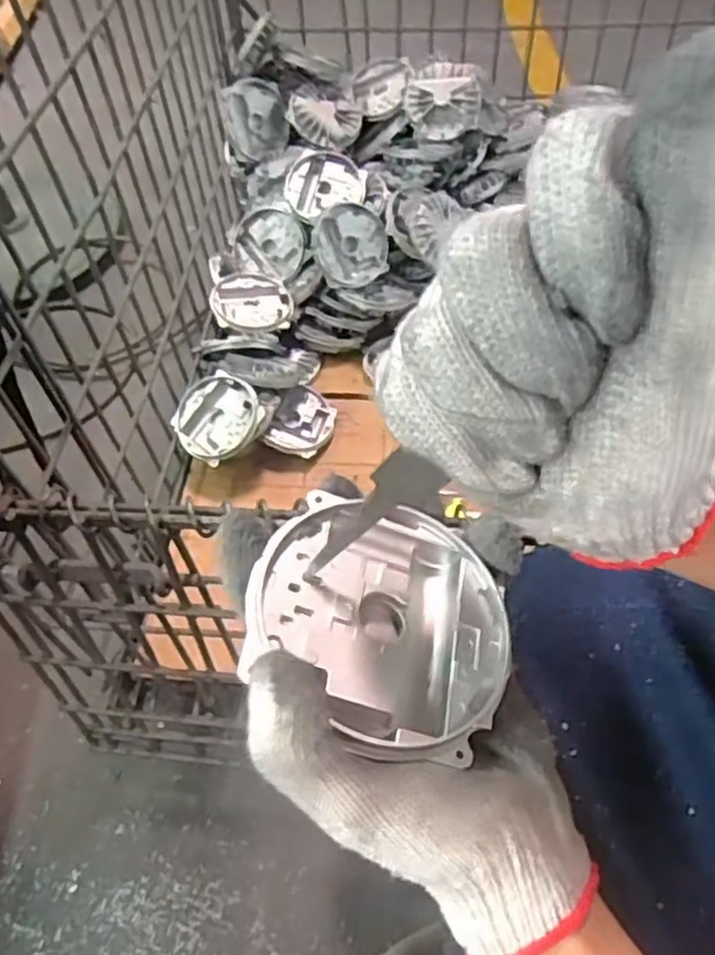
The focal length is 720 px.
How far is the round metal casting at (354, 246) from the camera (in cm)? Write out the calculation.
Opposite edges: (351, 203), (351, 289)
Real span ≈ 12.0 cm
Apparent span = 289 − 203 = 86 px
Distance = focal length × real span ÷ apparent span = 720 × 12.0 ÷ 86 = 100.5 cm
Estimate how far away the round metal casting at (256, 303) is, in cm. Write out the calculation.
Opposite edges: (208, 302), (294, 302)
Real span ≈ 12.0 cm
Apparent span = 294 − 208 = 86 px
Distance = focal length × real span ÷ apparent span = 720 × 12.0 ÷ 86 = 100.5 cm
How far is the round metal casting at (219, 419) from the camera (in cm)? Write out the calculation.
Opposite edges: (183, 451), (252, 386)
Real span ≈ 12.1 cm
Apparent span = √((252 − 183)² + (451 − 386)²) = 95 px
Distance = focal length × real span ÷ apparent span = 720 × 12.1 ÷ 95 = 91.7 cm
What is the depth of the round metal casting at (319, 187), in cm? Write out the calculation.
Opposite edges: (283, 187), (366, 187)
Real span ≈ 12.0 cm
Apparent span = 366 − 283 = 83 px
Distance = focal length × real span ÷ apparent span = 720 × 12.0 ÷ 83 = 104.1 cm
